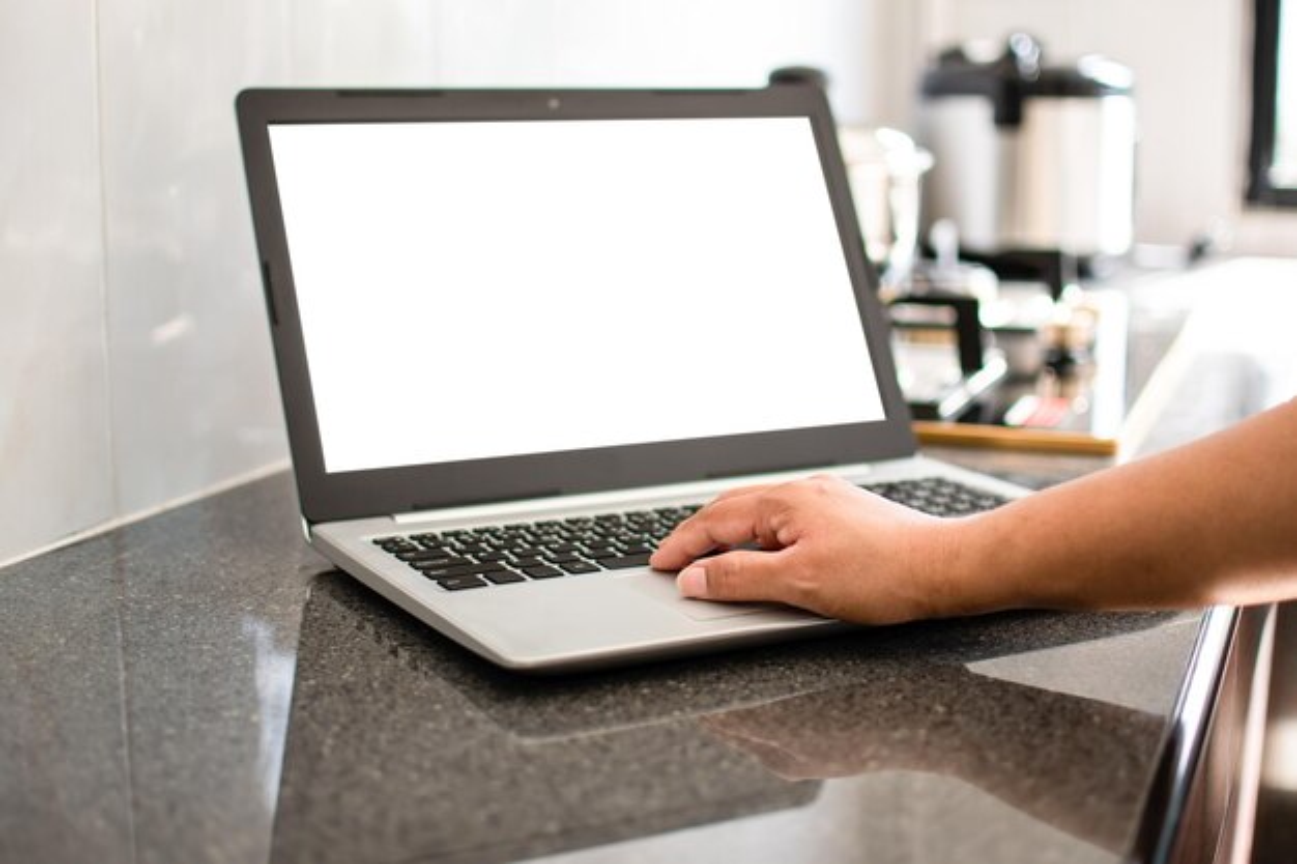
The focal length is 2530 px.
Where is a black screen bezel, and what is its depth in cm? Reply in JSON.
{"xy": [560, 465], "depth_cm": 137.5}
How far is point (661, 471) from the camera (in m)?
1.401
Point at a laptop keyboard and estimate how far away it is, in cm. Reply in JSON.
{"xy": [610, 539], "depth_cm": 129.1}
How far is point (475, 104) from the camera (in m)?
1.417
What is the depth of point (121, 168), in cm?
139.1
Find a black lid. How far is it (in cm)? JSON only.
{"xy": [1022, 77], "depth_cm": 252.9}
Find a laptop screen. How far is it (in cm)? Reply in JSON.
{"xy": [564, 286], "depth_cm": 141.6}
